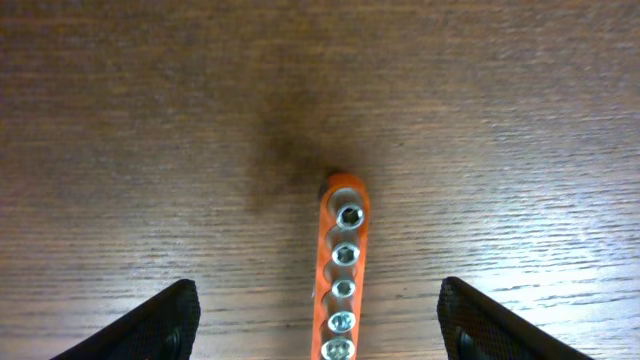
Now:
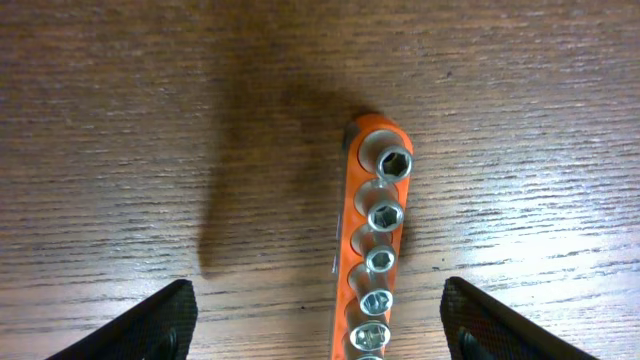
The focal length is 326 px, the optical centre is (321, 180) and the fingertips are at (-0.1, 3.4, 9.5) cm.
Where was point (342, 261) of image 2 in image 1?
[317, 287]
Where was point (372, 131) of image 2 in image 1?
[338, 188]
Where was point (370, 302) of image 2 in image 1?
[337, 321]
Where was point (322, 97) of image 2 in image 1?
[303, 160]
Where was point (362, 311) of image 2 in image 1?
[330, 328]
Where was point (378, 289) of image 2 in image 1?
[343, 311]
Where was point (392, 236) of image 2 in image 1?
[355, 269]
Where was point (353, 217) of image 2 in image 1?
[325, 253]
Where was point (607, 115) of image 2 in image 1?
[530, 176]
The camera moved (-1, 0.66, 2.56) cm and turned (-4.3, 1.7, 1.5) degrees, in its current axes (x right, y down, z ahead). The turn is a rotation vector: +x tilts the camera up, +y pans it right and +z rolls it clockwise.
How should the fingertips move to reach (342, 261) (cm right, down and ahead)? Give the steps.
Same point in image 1: (317, 287)
Lens distortion: small
With the camera's turn undone = (317, 287) rotated by (4.3, -1.7, -1.5) degrees = (310, 261)
Parallax in x = 310 - 342 = -32 px
Pixels from centre = 310 - 321 = -11 px
Depth = (focal length * move right - pixels from centre * move ahead) / parallax = (326 * (-1) - (-11) * 2.56) / (-32) = (-326 - (-28.16)) / (-32) = -297.84 / (-32) = 9.3 cm
Right of the camera = (x - centre x) * depth / focal length = (342 - 321) * 9.3 / 326 = 0.6 cm
Down from the camera = (y - centre y) * depth / focal length = (261 - 180) * 9.3 / 326 = 2.3 cm
Offset = (right, down, depth) - fingertips = (0.6, 2.3, 9.3) - (-0.1, 3.4, 9.5) = (0.7, -1.1, -0.2) cm
Between the fingers? maybe
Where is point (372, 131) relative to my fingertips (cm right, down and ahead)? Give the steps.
Same point in image 1: (338, 188)
Lens distortion: small
With the camera's turn undone = (338, 188) rotated by (4.3, -1.7, -1.5) degrees = (328, 163)
Parallax in x = 328 - 372 = -44 px
Pixels from centre = 328 - 321 = 7 px
Depth = (focal length * move right - pixels from centre * move ahead) / parallax = (326 * (-1) - 7 * 2.56) / (-44) = (-326 - 17.92) / (-44) = -343.92 / (-44) = 7.8 cm
Right of the camera = (x - centre x) * depth / focal length = (372 - 321) * 7.8 / 326 = 1.2 cm
Down from the camera = (y - centre y) * depth / focal length = (131 - 180) * 7.8 / 326 = -1.2 cm
Offset = (right, down, depth) - fingertips = (1.2, -1.2, 7.8) - (-0.1, 3.4, 9.5) = (1.3, -4.6, -1.7) cm
Between the fingers? no
